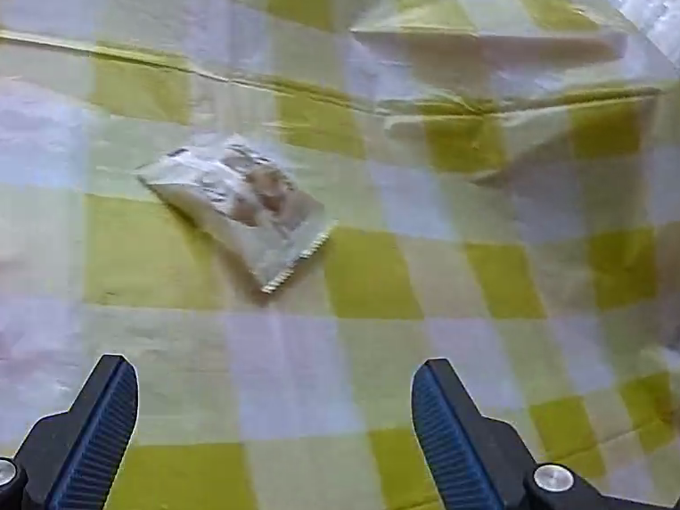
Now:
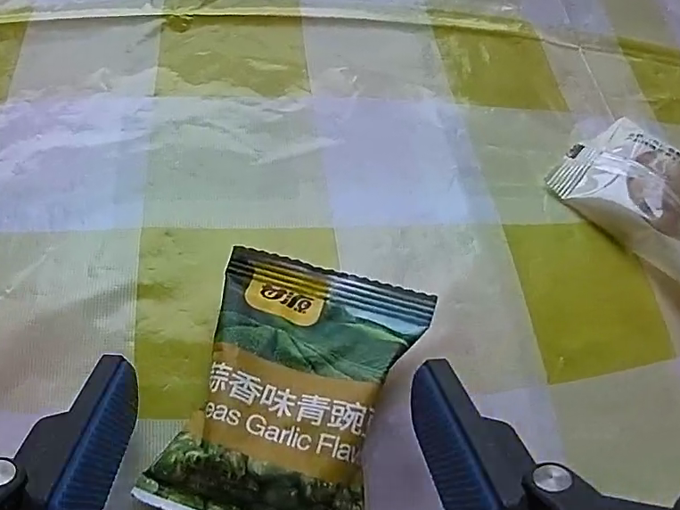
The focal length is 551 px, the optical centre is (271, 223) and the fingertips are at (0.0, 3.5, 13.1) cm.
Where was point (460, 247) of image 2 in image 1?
[48, 203]
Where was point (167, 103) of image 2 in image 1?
out of view
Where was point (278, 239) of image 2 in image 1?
out of view
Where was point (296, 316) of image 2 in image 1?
out of view
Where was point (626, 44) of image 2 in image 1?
[283, 82]
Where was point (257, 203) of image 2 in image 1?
out of view
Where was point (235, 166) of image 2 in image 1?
out of view
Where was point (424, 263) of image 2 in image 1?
[16, 209]
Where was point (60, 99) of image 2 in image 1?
out of view
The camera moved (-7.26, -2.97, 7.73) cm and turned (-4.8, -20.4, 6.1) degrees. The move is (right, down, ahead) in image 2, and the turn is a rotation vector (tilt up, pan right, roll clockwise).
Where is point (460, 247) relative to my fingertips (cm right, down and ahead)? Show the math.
In image 1: (48, 203)
Lens distortion: too large to triangulate
Depth by eye ≈ 16.3 cm
Right of the camera ≈ 5.8 cm
Down from the camera ≈ 0.7 cm
Offset = (right, down, depth) − fingertips = (5.8, 0.7, 16.3) − (0.0, 3.5, 13.1) = (5.8, -2.8, 3.2) cm
Between the fingers? no
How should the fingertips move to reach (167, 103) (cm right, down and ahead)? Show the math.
In image 1: out of view, so can't triangulate
Depth by eye ≈ 18.5 cm
Right of the camera = (x − centre x) × depth / focal length = (167 − 271) × 18.5 / 551 = -3.5 cm
Down from the camera = (y − centre y) × depth / focal length = (103 − 223) × 18.5 / 551 = -4.0 cm
Offset = (right, down, depth) − fingertips = (-3.5, -4.0, 18.5) − (0.0, 3.5, 13.1) = (-3.5, -7.5, 5.4) cm
Between the fingers? no
